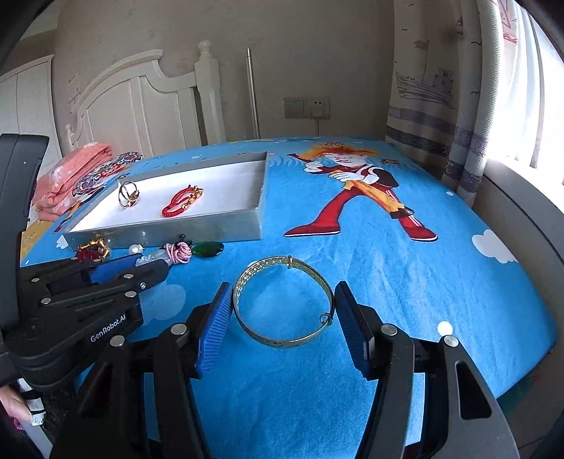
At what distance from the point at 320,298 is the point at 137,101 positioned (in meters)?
1.243

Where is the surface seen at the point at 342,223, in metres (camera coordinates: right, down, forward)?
(0.060, -0.006, 0.210)

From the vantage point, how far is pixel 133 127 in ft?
2.938

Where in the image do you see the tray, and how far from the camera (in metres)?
(247, 226), 0.188 metres

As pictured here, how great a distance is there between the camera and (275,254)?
0.182 meters

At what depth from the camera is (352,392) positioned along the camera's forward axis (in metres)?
0.087

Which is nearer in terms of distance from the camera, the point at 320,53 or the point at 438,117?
the point at 438,117

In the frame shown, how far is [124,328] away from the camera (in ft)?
0.267

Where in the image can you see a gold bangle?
(283, 301)

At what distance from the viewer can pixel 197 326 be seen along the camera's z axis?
77mm

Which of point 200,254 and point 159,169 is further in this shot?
point 159,169

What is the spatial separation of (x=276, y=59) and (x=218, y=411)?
37.11 inches

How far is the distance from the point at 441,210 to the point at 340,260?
0.164 meters

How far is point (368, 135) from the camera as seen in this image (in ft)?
2.471

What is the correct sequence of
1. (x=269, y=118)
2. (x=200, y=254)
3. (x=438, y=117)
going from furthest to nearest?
(x=269, y=118) → (x=438, y=117) → (x=200, y=254)

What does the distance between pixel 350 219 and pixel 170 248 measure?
0.174 m

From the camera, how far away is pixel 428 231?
189mm

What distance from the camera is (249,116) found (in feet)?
2.687

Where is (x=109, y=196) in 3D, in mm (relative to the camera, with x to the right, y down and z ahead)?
(-311, -61, 302)
